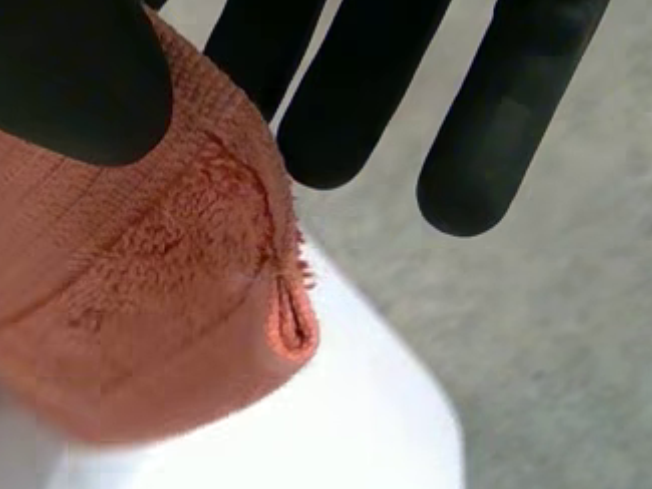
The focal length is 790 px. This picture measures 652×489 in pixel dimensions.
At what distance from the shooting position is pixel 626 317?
64.6 cm

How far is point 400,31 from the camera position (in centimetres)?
13.3

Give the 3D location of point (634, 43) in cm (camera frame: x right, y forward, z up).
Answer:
(21.7, 58.5, 14.4)

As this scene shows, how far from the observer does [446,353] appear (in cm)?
67.5

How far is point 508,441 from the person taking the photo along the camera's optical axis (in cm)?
69.2

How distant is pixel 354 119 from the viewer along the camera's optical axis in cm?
13.4

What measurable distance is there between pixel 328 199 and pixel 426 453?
0.700 ft

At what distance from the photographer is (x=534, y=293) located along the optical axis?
2.131ft

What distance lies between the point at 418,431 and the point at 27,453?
352 mm

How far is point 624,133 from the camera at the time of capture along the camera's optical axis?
23.77 inches

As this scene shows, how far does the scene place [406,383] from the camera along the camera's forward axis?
0.611m

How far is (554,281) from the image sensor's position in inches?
25.39

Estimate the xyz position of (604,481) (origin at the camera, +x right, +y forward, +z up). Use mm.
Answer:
(226, 692, -195)

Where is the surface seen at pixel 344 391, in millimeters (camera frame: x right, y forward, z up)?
(10, 505, -92)
